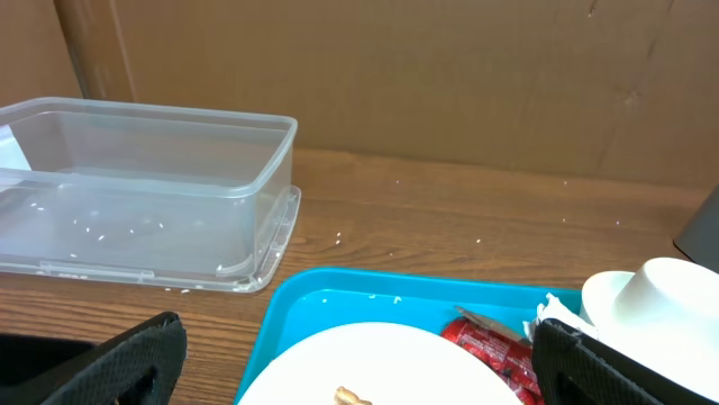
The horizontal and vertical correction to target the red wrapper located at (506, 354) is 0.11 m to the right and 0.15 m down.
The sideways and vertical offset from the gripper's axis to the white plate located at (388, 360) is 0.02 m to the right and 0.14 m down.
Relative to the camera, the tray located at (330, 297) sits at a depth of 0.33 m.
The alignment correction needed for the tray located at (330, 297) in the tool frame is 0.03 m to the left and 0.15 m down.
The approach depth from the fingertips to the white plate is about 0.11 m.
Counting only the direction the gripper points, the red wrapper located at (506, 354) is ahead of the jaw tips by 0.12 m.
